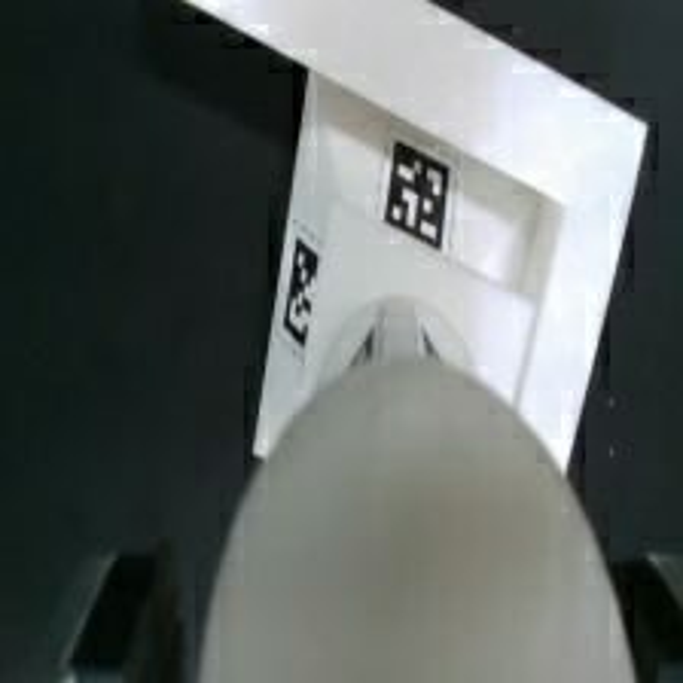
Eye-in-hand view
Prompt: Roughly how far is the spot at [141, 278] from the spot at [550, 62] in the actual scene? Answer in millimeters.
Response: Just about 164 mm.

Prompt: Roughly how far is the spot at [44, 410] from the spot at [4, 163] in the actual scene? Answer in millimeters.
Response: Just about 58 mm.

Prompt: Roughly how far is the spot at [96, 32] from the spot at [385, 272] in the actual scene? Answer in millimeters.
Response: Just about 129 mm.

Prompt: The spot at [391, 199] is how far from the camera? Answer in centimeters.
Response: The depth is 17 cm.

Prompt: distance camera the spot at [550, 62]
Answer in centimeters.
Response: I'd say 18 cm.

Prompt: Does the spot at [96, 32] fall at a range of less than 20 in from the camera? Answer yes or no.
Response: Yes.

